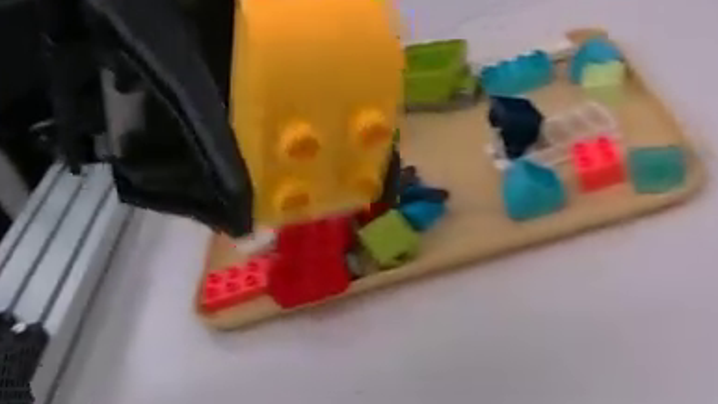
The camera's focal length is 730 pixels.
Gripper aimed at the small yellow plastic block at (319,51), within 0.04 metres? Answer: yes
